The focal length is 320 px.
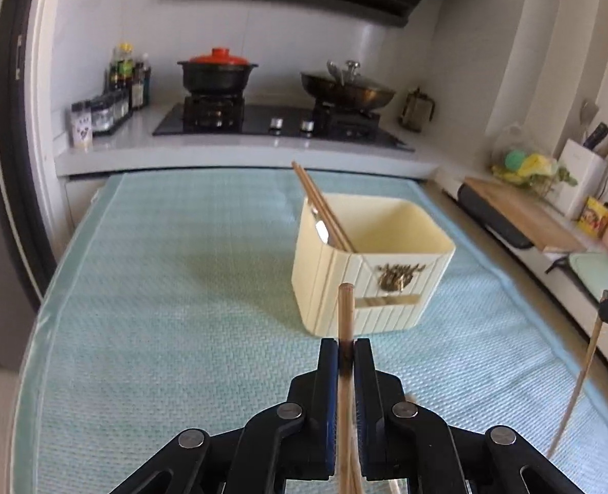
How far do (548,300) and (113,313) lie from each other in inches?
29.11

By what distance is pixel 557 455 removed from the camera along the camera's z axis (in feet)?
0.743

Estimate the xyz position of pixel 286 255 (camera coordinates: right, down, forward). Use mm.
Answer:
(-28, 12, 487)

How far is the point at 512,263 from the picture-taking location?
0.586 meters

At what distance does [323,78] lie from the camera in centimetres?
83.8

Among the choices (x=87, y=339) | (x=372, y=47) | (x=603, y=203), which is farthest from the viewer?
(x=372, y=47)

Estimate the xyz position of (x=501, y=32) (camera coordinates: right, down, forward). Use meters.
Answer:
(0.639, -0.760, 0.746)

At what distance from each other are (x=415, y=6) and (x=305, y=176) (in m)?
1.070

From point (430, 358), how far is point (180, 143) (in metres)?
0.666

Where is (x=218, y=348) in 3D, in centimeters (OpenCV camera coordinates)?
(-9.7, 11.1, 33.1)

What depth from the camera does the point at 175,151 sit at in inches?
25.83

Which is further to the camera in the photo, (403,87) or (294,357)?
(403,87)

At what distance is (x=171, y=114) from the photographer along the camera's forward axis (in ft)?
2.863

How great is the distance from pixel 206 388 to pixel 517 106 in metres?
1.202

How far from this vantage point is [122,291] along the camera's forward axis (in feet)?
1.215

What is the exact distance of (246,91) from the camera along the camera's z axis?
1.136 meters

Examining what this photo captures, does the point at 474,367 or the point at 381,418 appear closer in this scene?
the point at 381,418

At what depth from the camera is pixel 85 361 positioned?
277mm

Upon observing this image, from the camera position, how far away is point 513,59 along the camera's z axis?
744mm

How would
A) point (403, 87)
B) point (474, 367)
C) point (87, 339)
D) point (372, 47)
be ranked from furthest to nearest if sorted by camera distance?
point (403, 87), point (372, 47), point (474, 367), point (87, 339)

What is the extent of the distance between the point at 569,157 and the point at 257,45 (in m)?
1.181

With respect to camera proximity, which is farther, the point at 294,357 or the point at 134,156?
the point at 134,156

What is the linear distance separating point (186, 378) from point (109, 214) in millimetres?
376
